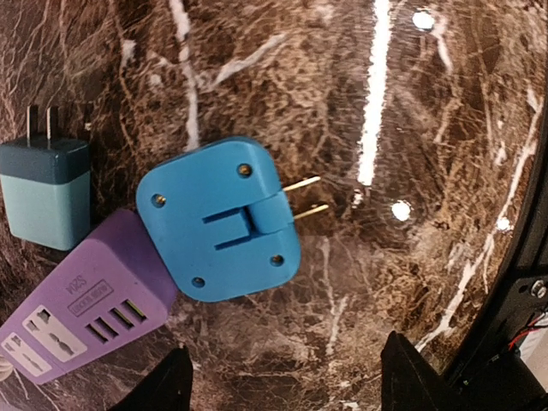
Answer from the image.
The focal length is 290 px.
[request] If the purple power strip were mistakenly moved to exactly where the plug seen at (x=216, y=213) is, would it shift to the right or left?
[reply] Right
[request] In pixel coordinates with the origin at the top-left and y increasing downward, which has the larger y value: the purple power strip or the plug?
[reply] The purple power strip
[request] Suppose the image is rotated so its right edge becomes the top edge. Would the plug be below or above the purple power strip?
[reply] Above
